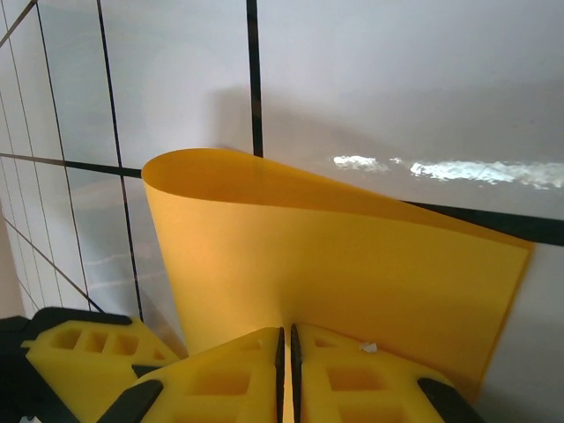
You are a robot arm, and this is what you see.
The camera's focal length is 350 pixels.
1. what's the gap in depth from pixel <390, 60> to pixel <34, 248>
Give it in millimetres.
324 millimetres
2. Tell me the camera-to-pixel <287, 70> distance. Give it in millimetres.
82 millimetres
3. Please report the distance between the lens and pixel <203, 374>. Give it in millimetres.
67 millimetres
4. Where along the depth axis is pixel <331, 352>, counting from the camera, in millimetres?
73 millimetres
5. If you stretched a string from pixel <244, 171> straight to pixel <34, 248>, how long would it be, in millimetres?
401 millimetres
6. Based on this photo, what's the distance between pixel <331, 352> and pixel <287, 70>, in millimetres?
64 millimetres
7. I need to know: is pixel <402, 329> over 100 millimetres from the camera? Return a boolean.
false
